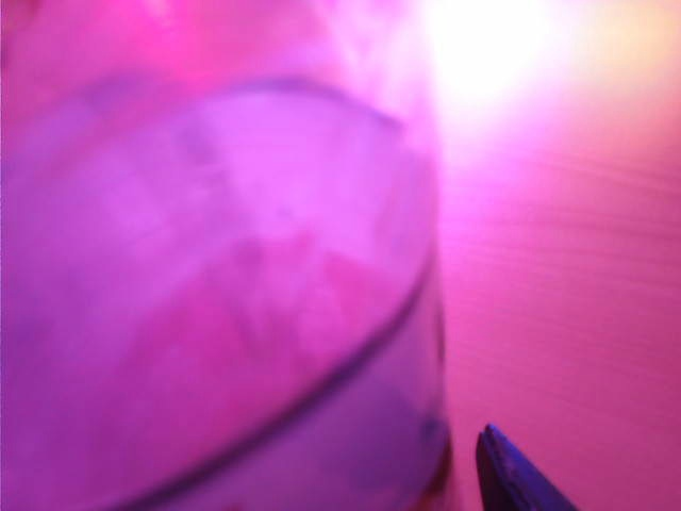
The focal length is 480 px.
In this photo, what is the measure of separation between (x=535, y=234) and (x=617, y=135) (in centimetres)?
8.5

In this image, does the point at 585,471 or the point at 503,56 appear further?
the point at 503,56

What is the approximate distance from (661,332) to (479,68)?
0.710ft

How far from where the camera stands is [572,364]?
0.170 meters

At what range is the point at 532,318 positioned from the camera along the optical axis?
0.609 ft

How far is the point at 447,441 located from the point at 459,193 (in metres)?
0.128

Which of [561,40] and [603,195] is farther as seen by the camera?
[561,40]

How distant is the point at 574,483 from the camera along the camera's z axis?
14.5 cm

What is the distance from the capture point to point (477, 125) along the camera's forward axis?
0.281m

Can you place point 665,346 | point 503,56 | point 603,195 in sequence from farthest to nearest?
point 503,56, point 603,195, point 665,346

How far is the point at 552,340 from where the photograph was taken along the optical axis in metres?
0.178

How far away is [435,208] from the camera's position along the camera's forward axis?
0.239 metres

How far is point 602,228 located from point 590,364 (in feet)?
0.227

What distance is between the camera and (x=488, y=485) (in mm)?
85

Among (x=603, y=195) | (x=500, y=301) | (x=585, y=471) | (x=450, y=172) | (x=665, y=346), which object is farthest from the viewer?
(x=450, y=172)

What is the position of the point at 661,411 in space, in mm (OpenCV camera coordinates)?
(100, 50, 154)

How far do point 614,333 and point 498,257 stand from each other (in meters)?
0.054

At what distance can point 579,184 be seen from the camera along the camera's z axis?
231mm

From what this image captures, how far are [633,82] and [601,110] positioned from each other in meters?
0.034

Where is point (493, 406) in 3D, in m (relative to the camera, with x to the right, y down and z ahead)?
(0.050, 0.052, 0.165)

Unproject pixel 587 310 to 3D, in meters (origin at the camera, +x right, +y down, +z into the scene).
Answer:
(0.091, 0.021, 0.184)

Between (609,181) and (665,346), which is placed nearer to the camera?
(665,346)

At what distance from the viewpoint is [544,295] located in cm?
19.2
